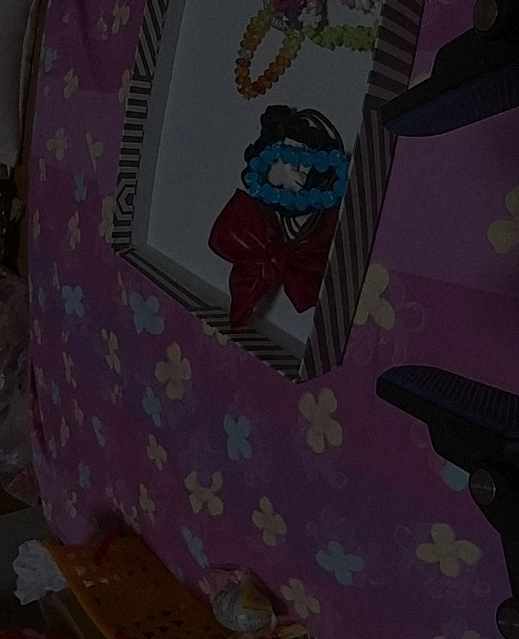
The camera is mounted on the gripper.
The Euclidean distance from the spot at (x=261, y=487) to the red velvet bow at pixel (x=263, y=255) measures 7 in.
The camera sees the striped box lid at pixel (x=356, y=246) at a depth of 9 in.
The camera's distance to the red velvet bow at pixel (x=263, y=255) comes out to 11 in.
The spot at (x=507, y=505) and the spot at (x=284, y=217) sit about 9 in from each other.
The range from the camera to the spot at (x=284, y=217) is 11 in.
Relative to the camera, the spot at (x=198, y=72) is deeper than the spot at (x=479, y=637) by 4 in.
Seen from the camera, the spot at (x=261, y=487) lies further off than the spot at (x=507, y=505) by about 11 in.
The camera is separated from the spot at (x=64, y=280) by 22 in.
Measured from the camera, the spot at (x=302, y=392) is 12 in away.
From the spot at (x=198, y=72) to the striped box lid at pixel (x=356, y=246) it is 8 in.
